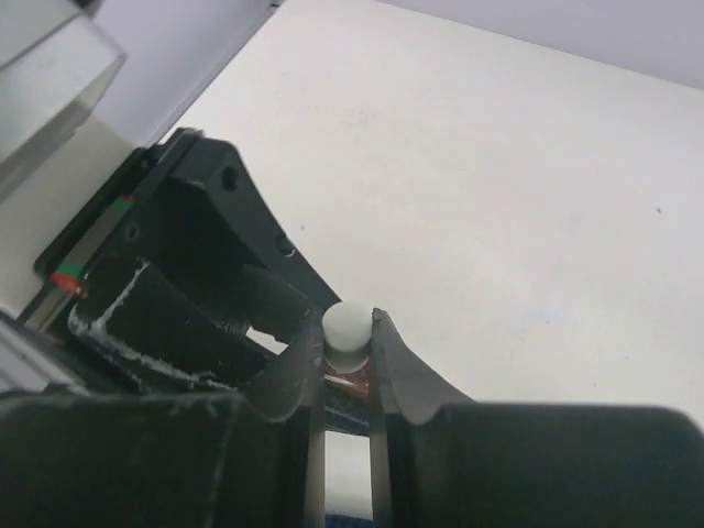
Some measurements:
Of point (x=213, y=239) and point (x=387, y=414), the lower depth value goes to point (x=387, y=414).
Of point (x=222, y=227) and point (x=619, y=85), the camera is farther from point (x=619, y=85).
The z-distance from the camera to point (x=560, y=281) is 491 mm.
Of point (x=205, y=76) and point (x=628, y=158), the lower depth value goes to point (x=628, y=158).
